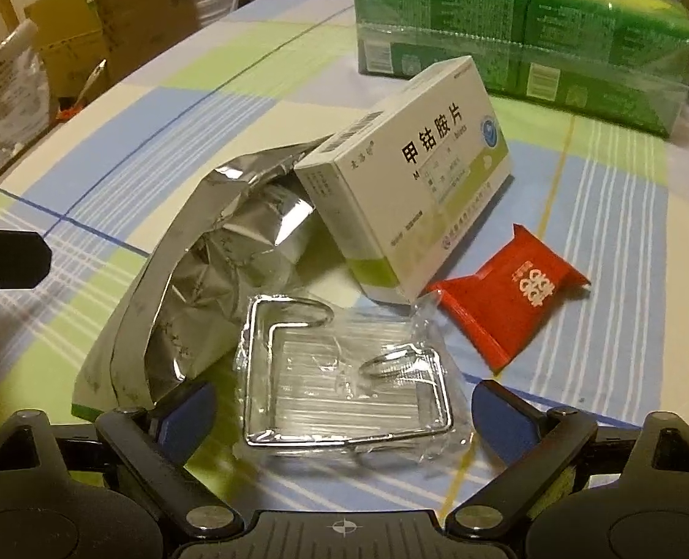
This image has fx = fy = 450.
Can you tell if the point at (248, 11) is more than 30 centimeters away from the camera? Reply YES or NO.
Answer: YES
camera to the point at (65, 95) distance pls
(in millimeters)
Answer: Looks like 862 millimeters.
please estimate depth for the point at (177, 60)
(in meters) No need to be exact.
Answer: Close to 0.40 meters.
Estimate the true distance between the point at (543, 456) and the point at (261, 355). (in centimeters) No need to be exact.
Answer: Straight line: 11 centimeters.
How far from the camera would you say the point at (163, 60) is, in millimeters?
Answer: 405 millimeters or so.
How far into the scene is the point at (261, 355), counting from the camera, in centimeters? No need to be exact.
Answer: I'd say 17 centimeters.
